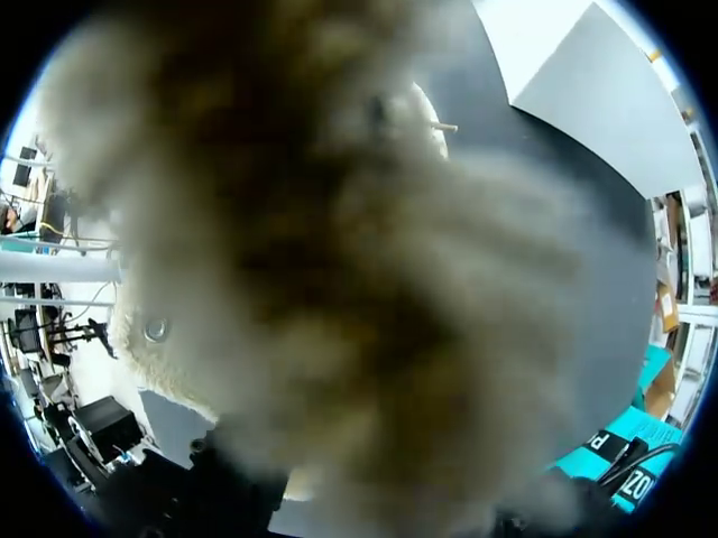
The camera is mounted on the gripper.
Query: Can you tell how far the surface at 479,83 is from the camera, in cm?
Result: 13.7
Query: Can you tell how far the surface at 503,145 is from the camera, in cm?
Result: 13.6
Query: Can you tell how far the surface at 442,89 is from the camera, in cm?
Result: 13.8
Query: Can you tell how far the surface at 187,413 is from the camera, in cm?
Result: 13.8
